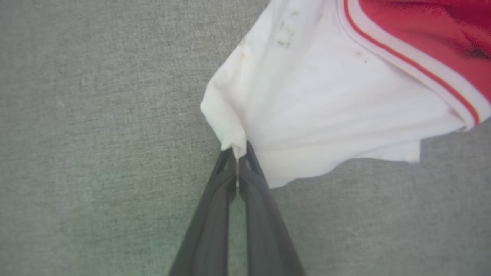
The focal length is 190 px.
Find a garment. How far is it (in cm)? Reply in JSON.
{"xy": [312, 95], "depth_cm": 9.7}
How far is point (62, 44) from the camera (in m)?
0.10
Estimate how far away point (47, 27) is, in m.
0.11
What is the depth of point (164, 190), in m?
0.10
